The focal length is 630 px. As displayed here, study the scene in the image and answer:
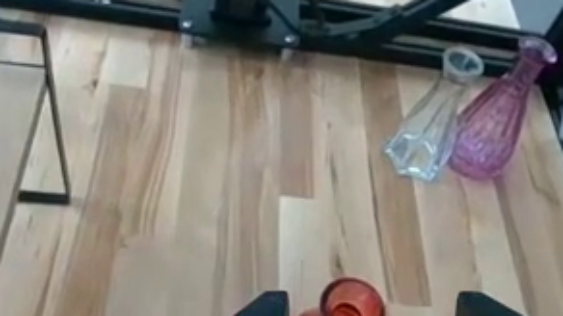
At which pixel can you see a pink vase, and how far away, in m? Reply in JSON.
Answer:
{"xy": [498, 120], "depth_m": 0.591}

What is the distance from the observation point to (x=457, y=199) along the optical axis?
1.990 feet

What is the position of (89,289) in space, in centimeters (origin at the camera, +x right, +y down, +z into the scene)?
(-14.7, 10.2, 48.3)

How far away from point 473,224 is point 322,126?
7.05 inches

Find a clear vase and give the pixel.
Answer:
(427, 131)

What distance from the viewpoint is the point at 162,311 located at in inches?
18.95

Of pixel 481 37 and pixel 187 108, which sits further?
pixel 481 37

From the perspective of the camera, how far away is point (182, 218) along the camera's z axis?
0.54 meters

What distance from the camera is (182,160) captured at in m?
0.58

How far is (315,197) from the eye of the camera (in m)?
0.58

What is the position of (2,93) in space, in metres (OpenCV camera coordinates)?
(-0.171, -0.039, 0.402)

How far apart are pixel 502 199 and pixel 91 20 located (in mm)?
463

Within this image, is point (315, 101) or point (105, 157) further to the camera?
point (315, 101)

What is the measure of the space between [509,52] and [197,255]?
475 millimetres

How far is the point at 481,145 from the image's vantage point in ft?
1.99

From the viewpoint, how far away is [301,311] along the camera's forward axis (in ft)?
1.64

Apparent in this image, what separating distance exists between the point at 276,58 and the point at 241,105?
8.5 centimetres

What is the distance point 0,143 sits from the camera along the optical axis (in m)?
0.38

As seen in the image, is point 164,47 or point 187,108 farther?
point 164,47
